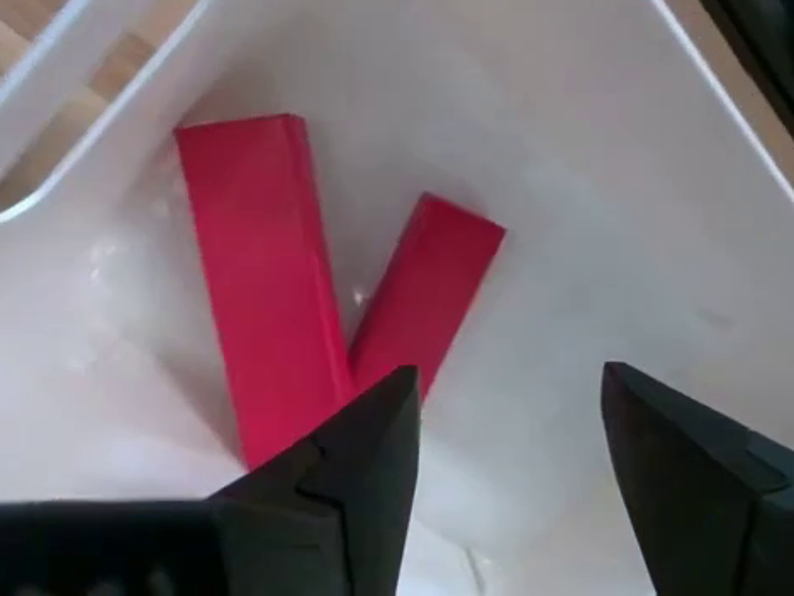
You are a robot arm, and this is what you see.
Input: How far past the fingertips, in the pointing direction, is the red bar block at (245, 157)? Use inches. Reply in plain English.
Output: Projected onto the approach axis, the distance from the fingertips to the red bar block at (245, 157) comes to 1.7 inches.
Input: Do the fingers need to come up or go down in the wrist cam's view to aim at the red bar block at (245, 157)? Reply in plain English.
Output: To face the red bar block at (245, 157) head-on, the arm should shift in its camera frame up.
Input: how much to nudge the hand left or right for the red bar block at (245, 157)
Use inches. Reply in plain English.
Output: Measured left/right from the fingertips, the red bar block at (245, 157) sits 2.6 inches to the left.
